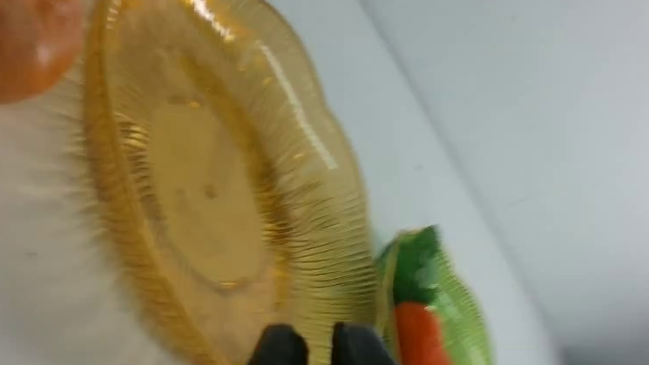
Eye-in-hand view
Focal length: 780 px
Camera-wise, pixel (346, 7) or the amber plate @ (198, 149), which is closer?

the amber plate @ (198, 149)

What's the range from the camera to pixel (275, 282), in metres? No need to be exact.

about 0.44m

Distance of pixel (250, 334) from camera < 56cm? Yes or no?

yes

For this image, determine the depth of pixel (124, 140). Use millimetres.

about 348mm

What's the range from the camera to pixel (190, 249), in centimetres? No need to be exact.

about 37cm

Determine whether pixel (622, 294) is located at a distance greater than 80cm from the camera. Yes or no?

yes

